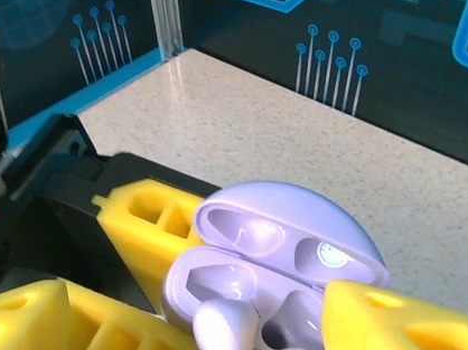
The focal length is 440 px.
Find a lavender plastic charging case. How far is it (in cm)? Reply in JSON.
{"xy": [272, 235], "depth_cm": 10.5}
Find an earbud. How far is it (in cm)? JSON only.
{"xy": [225, 324], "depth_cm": 8.2}
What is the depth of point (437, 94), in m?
0.599
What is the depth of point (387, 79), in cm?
64.3
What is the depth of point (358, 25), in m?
0.635
